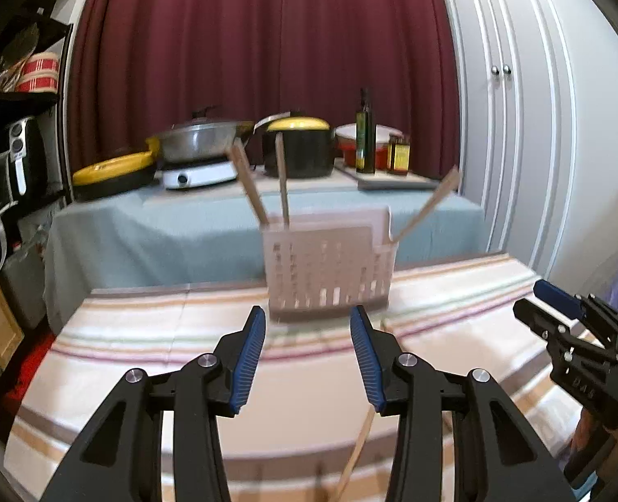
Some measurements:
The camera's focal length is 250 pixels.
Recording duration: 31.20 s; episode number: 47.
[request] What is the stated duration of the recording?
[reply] The stated duration of the recording is 31.20 s.
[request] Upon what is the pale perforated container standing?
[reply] It is standing on the striped tablecloth.
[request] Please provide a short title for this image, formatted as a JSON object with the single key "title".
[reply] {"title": "Robotic Gripper Before a Kitchen Scene"}
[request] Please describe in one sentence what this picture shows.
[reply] Black gripper fingers with blue pads extend over a striped tablecloth towards a pale perforated container holding wooden-looking sticks or utensils, with cookware on a cloth-covered table and a dark red curtain behind.
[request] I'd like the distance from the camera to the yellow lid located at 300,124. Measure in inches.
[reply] 24.6
